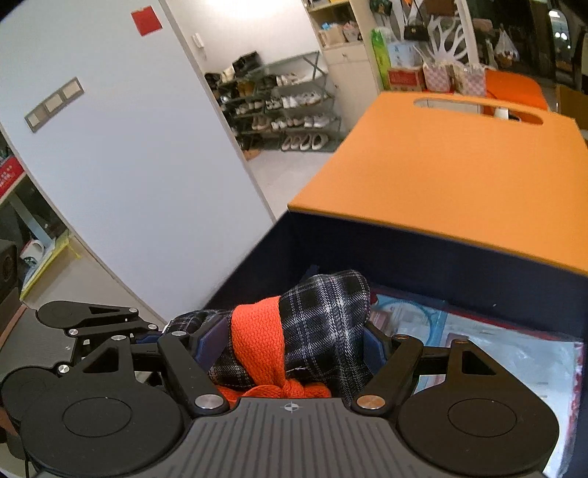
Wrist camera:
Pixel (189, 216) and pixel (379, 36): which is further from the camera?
pixel (379, 36)
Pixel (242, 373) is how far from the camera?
0.12 metres
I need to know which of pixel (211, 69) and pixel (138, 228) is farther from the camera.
pixel (211, 69)
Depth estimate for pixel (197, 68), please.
0.99 metres
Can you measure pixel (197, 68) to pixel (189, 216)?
0.72 metres
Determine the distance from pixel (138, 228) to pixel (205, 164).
0.43 metres
